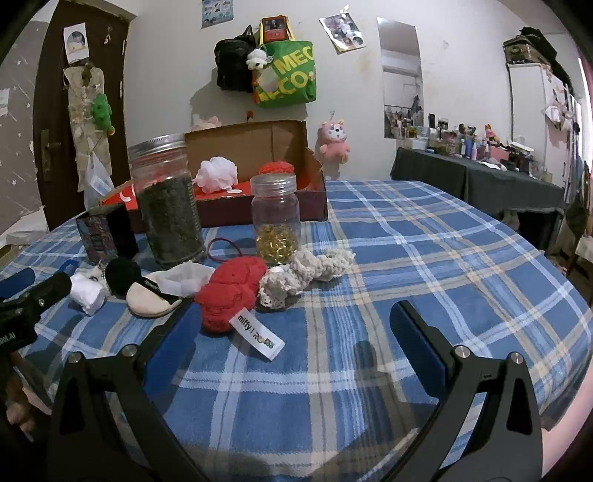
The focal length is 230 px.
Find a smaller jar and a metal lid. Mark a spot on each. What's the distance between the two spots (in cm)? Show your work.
Smaller jar: pixel (274, 204), depth ≈ 18.9 cm
Metal lid: pixel (174, 141), depth ≈ 15.8 cm
Difference in the image plane ≈ 9.7 cm
Depth difference = 18.9 − 15.8 = 3.1 cm
Straight-line distance = √(difference in the image plane² + depth difference²) = √(9.7² + 3.1²) = 10.2 cm
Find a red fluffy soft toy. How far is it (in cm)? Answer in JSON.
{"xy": [229, 291], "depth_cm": 13.4}
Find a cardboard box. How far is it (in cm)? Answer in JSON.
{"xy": [252, 144], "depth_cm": 48.4}
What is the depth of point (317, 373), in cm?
10.6
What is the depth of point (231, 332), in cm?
13.5
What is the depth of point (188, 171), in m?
0.186
